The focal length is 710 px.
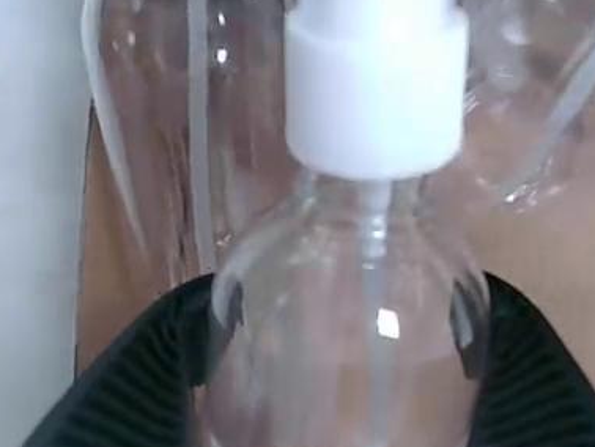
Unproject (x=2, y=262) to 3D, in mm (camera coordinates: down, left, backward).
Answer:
(11, 84, -211)

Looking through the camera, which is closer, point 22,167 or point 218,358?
point 218,358

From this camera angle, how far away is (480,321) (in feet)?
0.37

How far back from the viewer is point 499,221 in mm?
180

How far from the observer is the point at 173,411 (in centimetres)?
10.3

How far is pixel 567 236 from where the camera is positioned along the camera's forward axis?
0.585 ft

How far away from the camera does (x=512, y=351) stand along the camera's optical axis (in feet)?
0.36

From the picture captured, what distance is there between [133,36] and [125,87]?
12mm

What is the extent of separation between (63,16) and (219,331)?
0.12 metres

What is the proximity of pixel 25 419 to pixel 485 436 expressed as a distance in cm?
16.4

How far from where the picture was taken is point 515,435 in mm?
94

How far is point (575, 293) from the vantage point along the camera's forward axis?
18.0 centimetres

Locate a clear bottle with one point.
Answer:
(340,439)

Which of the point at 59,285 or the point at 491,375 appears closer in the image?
the point at 491,375

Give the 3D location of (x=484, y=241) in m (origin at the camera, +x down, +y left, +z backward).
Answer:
(0.005, -0.049, -0.182)

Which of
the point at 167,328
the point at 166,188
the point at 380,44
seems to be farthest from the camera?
the point at 166,188

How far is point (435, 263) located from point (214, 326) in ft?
0.13

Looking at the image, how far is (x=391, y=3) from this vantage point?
0.300ft
